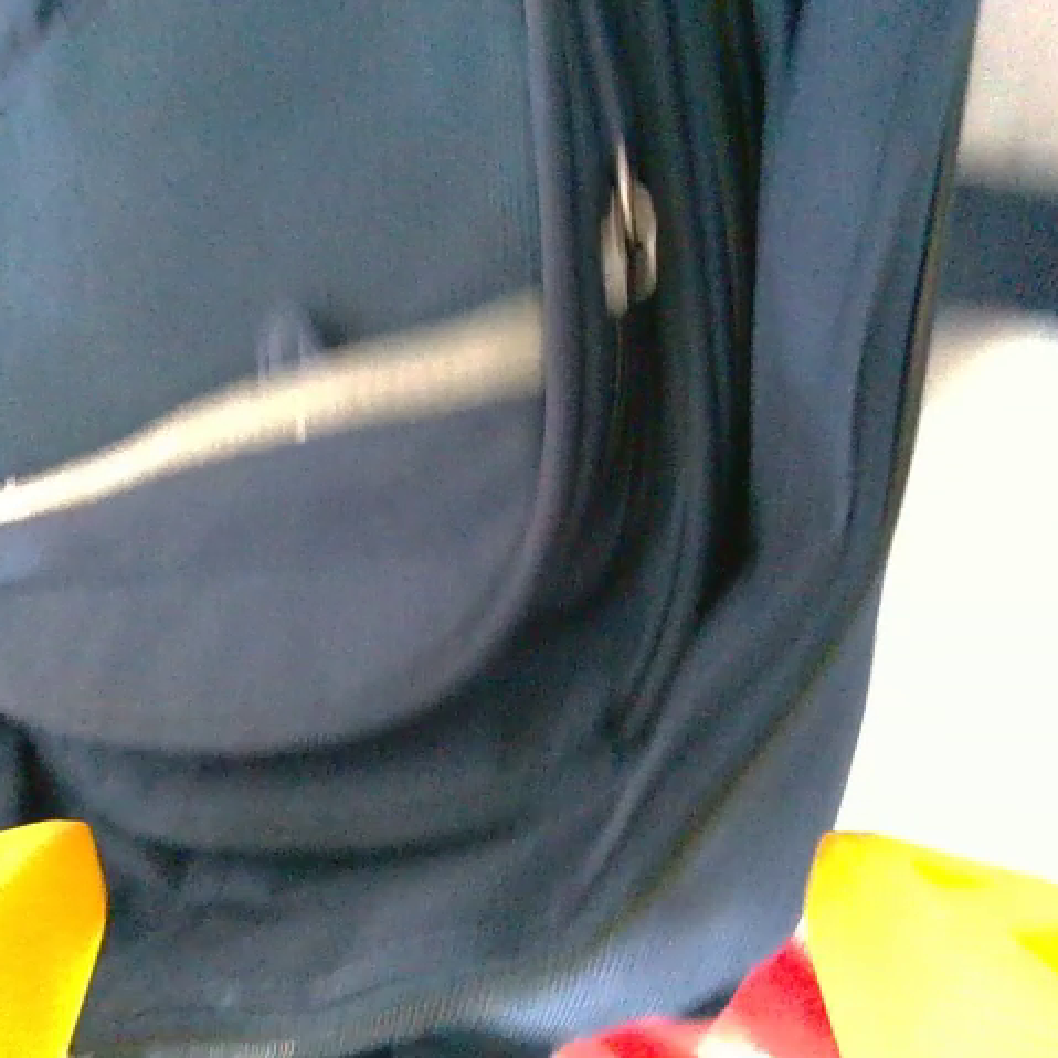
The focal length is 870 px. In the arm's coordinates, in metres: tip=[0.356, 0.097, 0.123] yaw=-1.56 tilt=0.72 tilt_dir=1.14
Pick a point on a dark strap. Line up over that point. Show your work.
Dark strap: pixel (1032, 252)
Going straight down, the gripper lands at: (791, 651)
Error right in the image ~ 0.037 m
Error up in the image ~ 0.075 m
Image right, in the arm's axes = (cos(yaw), sin(yaw)) = (cos(-1.56), sin(-1.56)) = (0.011, -1.000)
Image up, in the arm's axes = (-sin(yaw), cos(yaw)) = (1.000, 0.011)
Move = error right * image right + error up * image up = 0.037 * (0.011, -1.000) + 0.075 * (1.000, 0.011) = (0.075, -0.036) m
Target = tip + move = (0.356, 0.097) + (0.075, -0.036) = (0.431, 0.061) m
Distance to move = sqrt(0.075**2 + (-0.036)**2) = 0.083 m
Lined up to begin with (within 0.02 m)? 0.083 >= 0.02, so no
